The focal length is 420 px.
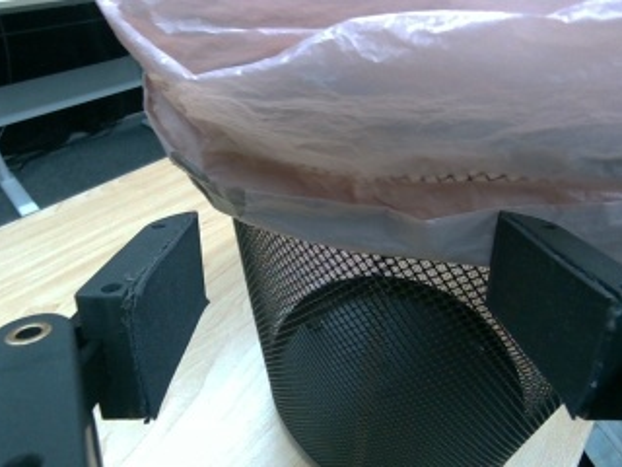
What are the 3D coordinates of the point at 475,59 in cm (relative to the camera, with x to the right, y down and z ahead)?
(3.2, -3.4, 8.2)

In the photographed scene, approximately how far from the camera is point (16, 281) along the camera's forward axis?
427 mm

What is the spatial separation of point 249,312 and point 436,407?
24.5 cm

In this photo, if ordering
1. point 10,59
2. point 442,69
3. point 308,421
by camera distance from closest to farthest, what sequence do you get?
point 442,69
point 308,421
point 10,59

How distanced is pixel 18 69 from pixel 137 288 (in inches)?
82.51

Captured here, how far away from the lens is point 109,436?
11.85 inches

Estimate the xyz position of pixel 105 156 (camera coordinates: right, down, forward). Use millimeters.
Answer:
(-967, -361, 1985)

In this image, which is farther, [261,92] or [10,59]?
[10,59]

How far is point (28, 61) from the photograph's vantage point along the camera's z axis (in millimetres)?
1706

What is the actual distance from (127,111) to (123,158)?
362 millimetres

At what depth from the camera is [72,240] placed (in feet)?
1.573

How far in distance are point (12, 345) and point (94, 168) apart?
6.828 feet

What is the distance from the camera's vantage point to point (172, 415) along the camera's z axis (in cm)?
31.4

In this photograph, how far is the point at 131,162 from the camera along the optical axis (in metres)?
1.946

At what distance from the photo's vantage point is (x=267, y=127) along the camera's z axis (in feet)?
0.381

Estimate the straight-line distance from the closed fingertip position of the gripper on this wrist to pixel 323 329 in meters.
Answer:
0.069

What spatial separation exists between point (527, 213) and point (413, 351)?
0.079 meters

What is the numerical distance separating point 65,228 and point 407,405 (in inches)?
18.33

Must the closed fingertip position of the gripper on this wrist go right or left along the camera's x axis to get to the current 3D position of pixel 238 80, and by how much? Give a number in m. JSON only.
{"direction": "left", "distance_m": 0.029}

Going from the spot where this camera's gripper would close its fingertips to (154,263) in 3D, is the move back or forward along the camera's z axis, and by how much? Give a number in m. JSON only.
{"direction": "back", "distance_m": 0.034}

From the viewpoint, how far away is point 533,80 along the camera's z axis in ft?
0.270

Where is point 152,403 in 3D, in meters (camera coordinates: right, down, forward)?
(-0.029, 0.031, 0.077)

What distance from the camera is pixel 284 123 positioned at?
11.5cm

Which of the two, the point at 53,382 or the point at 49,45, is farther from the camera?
the point at 49,45

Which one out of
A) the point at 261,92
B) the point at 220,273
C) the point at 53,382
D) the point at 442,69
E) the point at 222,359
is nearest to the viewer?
the point at 53,382

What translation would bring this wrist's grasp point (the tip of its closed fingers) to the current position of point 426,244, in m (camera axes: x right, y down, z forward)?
(0.018, -0.005, -0.010)

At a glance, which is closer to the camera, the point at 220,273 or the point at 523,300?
the point at 523,300
